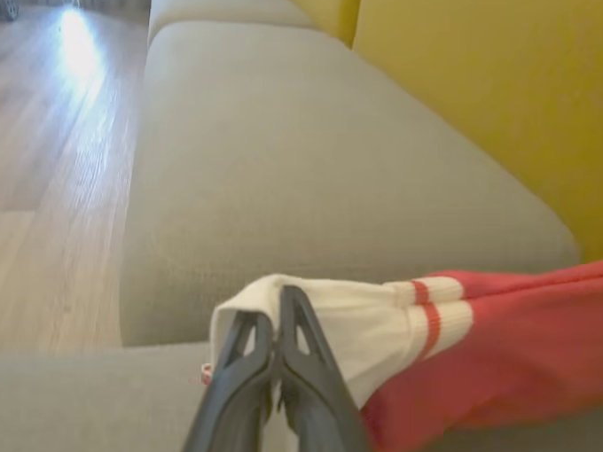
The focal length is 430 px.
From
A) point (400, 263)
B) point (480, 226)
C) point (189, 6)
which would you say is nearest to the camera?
point (400, 263)

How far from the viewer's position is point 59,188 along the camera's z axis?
1.117 metres

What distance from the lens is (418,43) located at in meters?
1.037

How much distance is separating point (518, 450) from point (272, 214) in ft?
1.023

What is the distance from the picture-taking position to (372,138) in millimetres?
675

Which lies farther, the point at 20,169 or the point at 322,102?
the point at 20,169

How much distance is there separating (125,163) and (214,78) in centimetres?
57.6

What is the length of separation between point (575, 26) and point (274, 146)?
0.455 meters

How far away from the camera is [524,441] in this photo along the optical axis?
0.256m

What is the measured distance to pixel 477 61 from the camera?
0.834m

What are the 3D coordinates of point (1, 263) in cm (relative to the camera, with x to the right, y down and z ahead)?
(-62.7, 7.7, 85.5)

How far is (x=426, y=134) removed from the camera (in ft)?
2.412

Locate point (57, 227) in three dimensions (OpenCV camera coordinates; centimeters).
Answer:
(-57.3, 0.2, 98.1)

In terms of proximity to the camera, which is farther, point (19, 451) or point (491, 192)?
point (491, 192)

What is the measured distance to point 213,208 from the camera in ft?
1.558

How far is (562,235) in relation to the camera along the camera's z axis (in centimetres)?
57.5

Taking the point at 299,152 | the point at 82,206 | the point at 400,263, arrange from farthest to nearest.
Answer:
1. the point at 82,206
2. the point at 299,152
3. the point at 400,263

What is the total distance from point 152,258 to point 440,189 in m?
0.366

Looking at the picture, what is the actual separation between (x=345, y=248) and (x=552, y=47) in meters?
0.481

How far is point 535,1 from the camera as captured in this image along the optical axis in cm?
71.2

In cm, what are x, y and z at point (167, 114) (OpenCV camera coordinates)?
(-21.2, -17.5, 68.5)

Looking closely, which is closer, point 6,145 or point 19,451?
point 19,451

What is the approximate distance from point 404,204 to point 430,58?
1.928ft
